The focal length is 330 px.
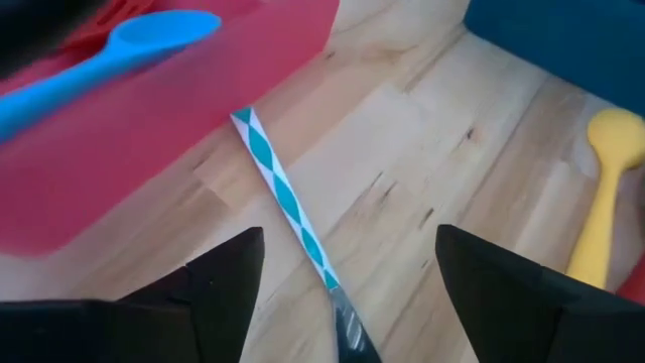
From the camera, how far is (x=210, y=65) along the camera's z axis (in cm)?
15.9

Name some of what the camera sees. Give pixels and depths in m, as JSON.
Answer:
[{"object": "teal-and-white patterned utensil", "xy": [285, 197], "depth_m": 0.174}]

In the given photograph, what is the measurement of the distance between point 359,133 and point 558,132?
15.3 cm

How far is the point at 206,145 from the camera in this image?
0.637ft

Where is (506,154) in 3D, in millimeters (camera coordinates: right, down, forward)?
(124, -20, 221)

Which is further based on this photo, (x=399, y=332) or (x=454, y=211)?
(x=454, y=211)

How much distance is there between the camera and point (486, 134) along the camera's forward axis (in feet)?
0.749

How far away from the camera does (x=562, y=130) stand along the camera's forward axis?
0.241 meters

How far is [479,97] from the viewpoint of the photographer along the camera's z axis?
24.8 cm

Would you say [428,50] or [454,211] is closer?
[454,211]

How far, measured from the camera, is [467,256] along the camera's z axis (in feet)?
0.287

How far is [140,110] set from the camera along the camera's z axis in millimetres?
142

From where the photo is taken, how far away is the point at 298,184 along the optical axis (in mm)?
189

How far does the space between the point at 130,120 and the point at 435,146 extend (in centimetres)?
17.6

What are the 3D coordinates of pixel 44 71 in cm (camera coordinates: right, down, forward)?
(-17.9, -7.3, 20.7)

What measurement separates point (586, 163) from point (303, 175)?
19.8 centimetres

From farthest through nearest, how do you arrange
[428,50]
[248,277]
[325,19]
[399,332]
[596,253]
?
[428,50]
[325,19]
[596,253]
[399,332]
[248,277]

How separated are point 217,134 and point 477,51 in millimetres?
228
